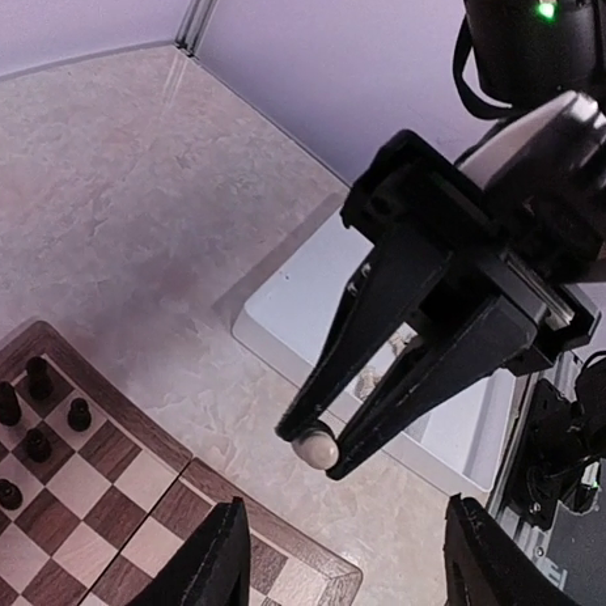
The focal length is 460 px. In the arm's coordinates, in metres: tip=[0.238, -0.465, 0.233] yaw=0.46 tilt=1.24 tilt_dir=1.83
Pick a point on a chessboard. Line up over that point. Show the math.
Chessboard: pixel (105, 507)
Going straight down, the gripper lands at: (172, 582)
Error right in the image ≈ -0.049 m
Error up in the image ≈ 0.036 m
Image right, in the arm's axes = (cos(yaw), sin(yaw)) = (cos(0.46), sin(0.46)) = (0.896, 0.444)
Image up, in the arm's axes = (-sin(yaw), cos(yaw)) = (-0.444, 0.896)
Move = error right * image right + error up * image up = -0.049 * (0.896, 0.444) + 0.036 * (-0.444, 0.896) = (-0.060, 0.010) m
Goal = tip + move = (0.238, -0.465) + (-0.060, 0.010) = (0.178, -0.455) m
Distance to move = sqrt((-0.060)^2 + 0.010^2) = 0.061 m
Lined up to begin with (within 0.02 m)? 0.061 >= 0.02, so no
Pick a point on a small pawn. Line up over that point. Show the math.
Small pawn: pixel (79, 416)
Going straight down, the gripper lands at: (172, 582)
Error right in the image ≈ -0.077 m
Error up in the image ≈ 0.082 m
Image right, in the arm's axes = (cos(yaw), sin(yaw)) = (cos(0.46), sin(0.46)) = (0.896, 0.444)
Image up, in the arm's axes = (-sin(yaw), cos(yaw)) = (-0.444, 0.896)
Move = error right * image right + error up * image up = -0.077 * (0.896, 0.444) + 0.082 * (-0.444, 0.896) = (-0.105, 0.039) m
Goal = tip + move = (0.238, -0.465) + (-0.105, 0.039) = (0.133, -0.426) m
Distance to move = sqrt((-0.105)^2 + 0.039^2) = 0.112 m
Lined up to begin with (within 0.02 m)? 0.112 >= 0.02, so no
